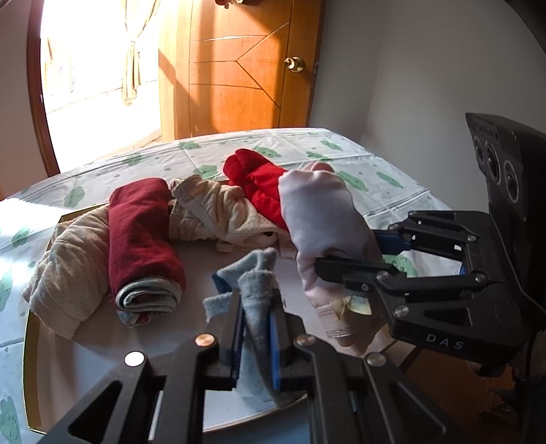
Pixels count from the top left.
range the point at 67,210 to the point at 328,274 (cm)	37.8
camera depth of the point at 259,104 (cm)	106.1
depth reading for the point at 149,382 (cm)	5.3
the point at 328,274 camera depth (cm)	16.2
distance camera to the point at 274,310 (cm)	9.3
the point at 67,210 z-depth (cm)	25.6
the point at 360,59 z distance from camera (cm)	74.7
